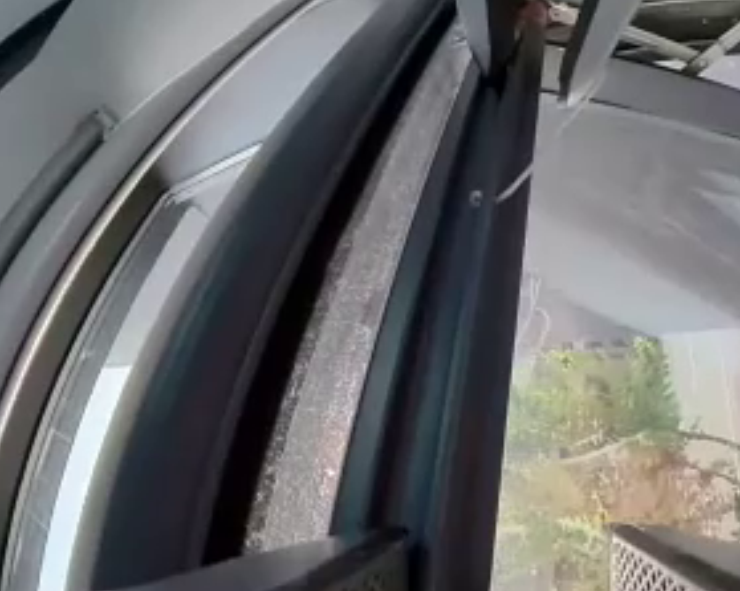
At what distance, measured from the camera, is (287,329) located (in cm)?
16.0

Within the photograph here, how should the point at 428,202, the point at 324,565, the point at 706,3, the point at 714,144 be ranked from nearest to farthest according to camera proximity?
the point at 324,565
the point at 428,202
the point at 706,3
the point at 714,144

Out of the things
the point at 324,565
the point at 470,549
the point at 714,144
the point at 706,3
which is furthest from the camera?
the point at 714,144

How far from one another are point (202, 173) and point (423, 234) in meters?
0.71

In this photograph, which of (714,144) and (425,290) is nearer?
(425,290)

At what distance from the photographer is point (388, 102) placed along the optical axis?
22.9 centimetres

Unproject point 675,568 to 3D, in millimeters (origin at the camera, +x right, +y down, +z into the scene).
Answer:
(55, 55, 52)

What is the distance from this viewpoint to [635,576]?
2.59 inches

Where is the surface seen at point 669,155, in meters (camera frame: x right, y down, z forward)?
(0.329, -0.176, 0.365)

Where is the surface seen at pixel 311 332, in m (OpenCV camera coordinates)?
(-0.022, 0.014, 0.158)

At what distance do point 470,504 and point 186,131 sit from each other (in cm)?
73.4

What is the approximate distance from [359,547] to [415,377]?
0.05 metres

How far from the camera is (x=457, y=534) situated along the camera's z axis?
0.296ft

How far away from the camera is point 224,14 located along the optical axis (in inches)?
20.19

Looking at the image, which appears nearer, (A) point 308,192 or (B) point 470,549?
(B) point 470,549

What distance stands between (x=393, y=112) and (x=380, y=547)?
0.21 m

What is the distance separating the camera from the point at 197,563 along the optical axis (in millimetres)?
117

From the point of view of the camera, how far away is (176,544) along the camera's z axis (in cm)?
11.7

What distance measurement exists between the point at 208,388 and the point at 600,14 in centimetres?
23.3

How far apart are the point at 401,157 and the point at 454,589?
172 mm

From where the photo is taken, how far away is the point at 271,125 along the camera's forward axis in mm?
609

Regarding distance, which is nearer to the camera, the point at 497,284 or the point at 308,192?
the point at 497,284

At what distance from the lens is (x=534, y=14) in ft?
0.68
